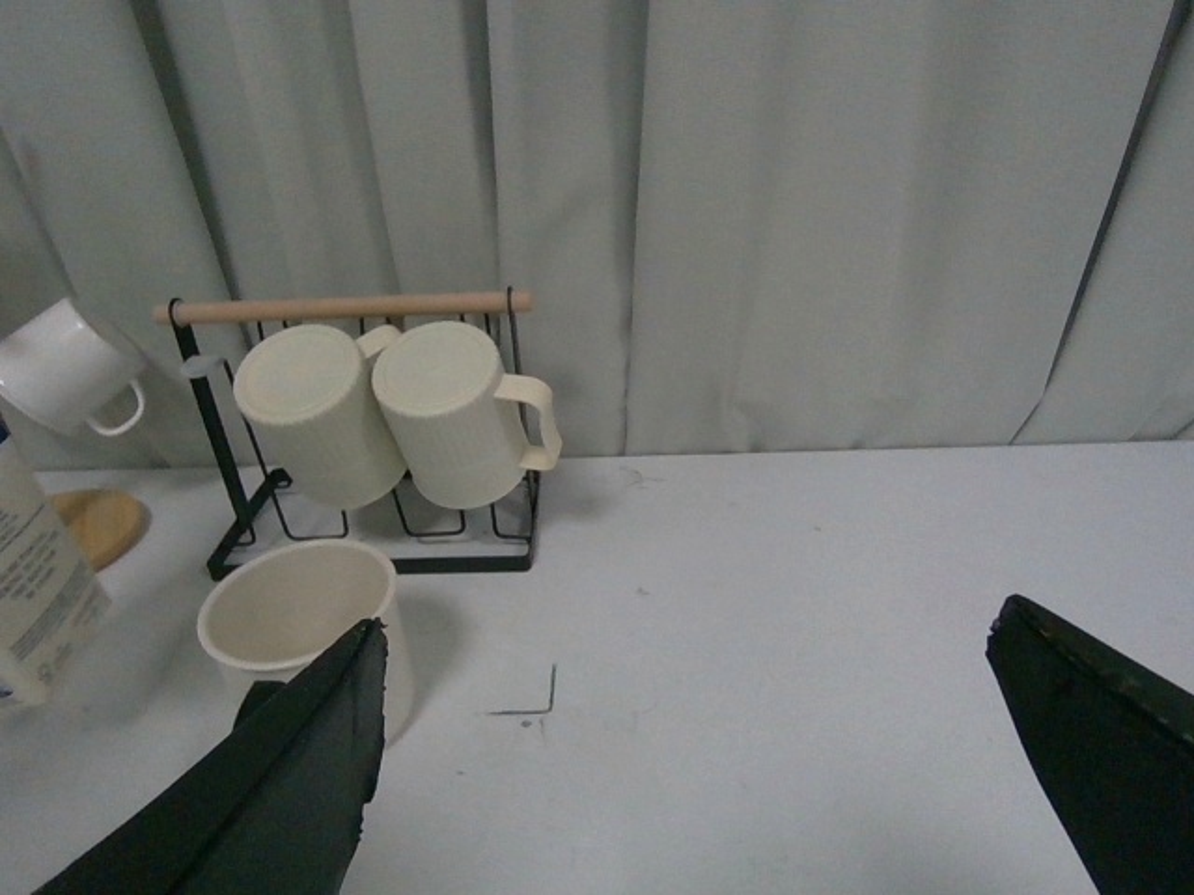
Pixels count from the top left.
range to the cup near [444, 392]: 0.41 meters
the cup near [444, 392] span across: 0.09 meters
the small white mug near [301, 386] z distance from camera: 0.42 meters
